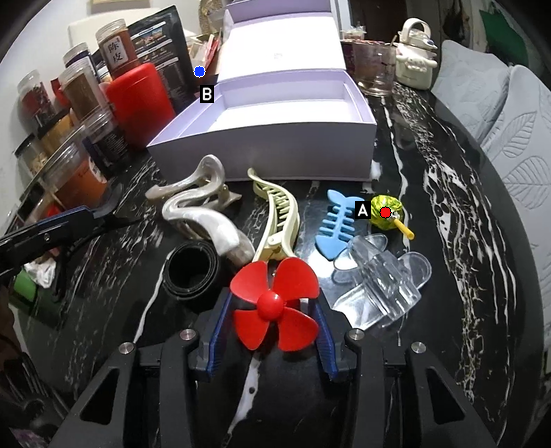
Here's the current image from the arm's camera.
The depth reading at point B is 36 cm.
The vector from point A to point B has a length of 46 cm.
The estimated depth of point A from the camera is 13 cm.
